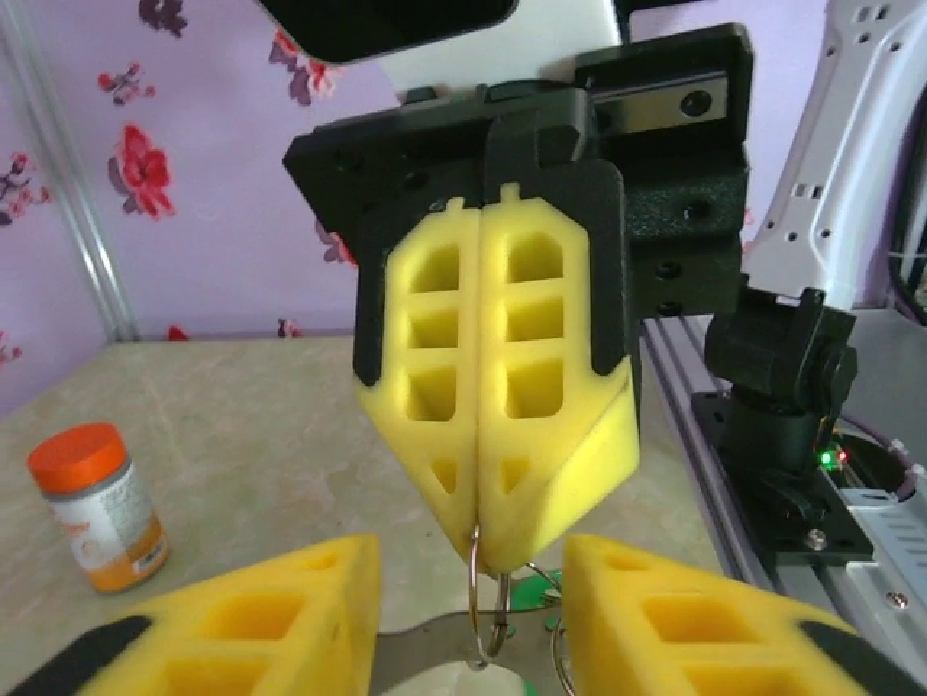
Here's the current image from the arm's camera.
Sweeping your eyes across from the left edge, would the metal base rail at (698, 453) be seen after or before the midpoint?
after

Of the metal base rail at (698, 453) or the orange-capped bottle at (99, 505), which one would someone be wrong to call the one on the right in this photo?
the orange-capped bottle

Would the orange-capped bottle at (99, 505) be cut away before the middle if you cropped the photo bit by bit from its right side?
no

